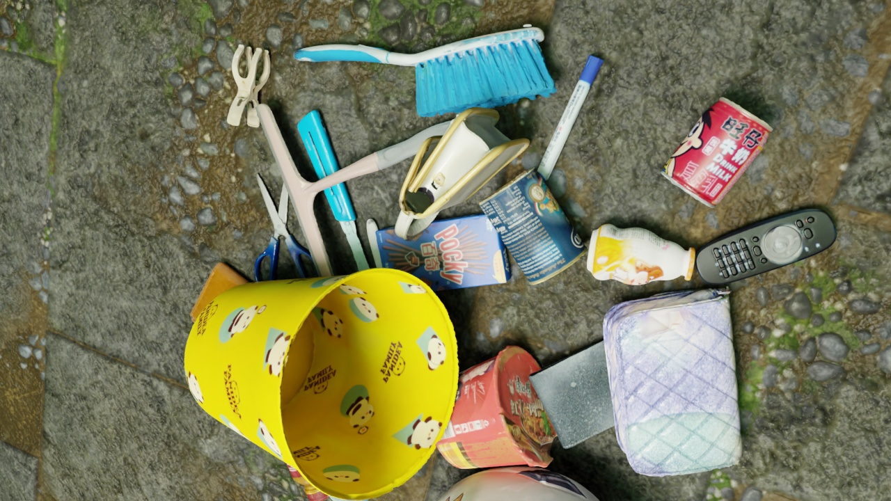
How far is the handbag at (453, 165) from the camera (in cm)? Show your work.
Edges: (401, 237), (524, 138)
Real size across the view ≈ 17.0 cm
Size in pixels = √((524 − 401)² + (237 − 138)²) = 158 px
Focal length ≈ 640 px
Depth = focal length × real size ÷ size in pixels = 640 × 17.0 ÷ 158 = 68.9 cm
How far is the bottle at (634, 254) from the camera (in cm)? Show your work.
Edges: (587, 251), (694, 265)
Real size across the view ≈ 11.6 cm
Size in pixels = √((694 − 587)² + (265 − 251)²) = 108 px
Depth = focal length × real size ÷ size in pixels = 640 × 11.6 ÷ 108 = 68.7 cm
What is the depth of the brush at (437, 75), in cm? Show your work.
Edges: (294, 56), (543, 33)
Real size across the view ≈ 28.6 cm
Size in pixels = √((543 − 294)² + (56 − 33)²) = 250 px
Depth = focal length × real size ÷ size in pixels = 640 × 28.6 ÷ 250 = 73.2 cm
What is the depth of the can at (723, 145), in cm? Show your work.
Edges: (747, 111), (686, 193)
Real size across the view ≈ 10.3 cm
Size in pixels = √((747 − 686)² + (193 − 111)²) = 102 px
Depth = focal length × real size ÷ size in pixels = 640 × 10.3 ÷ 102 = 64.6 cm
